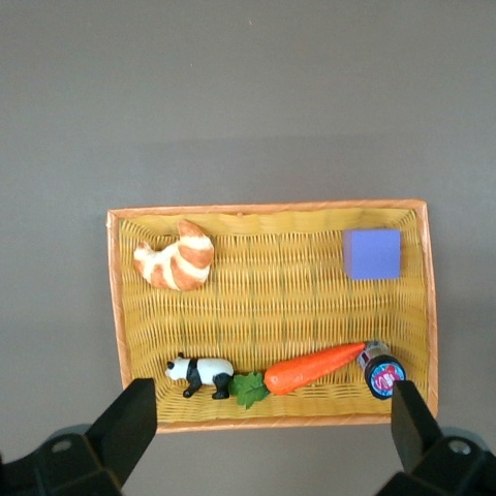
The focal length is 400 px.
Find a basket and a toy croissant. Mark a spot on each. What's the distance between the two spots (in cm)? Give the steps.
Basket: at (278, 299), depth: about 55.7 cm
Toy croissant: at (177, 268), depth: about 50.3 cm
Gap across the image: about 13.2 cm
Depth gap = 55.7 - 50.3 = 5.4 cm
Distance = sqrt(gap across the image^2 + depth gap^2) = sqrt(13.2^2 + 5.4^2) = 14.3 cm
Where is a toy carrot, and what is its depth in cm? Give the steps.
Pixel: (291, 374)
Edges: (265, 385), (363, 342)
Apparent size = sqrt((363 - 265)^2 + (385 - 342)^2) = 107 px
Physical size: about 14.3 cm
Depth = focal length * physical size / apparent size = 400 * 14.3 / 107 = 53.5 cm
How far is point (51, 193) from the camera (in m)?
0.543
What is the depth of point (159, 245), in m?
0.536
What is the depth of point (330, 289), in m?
0.557
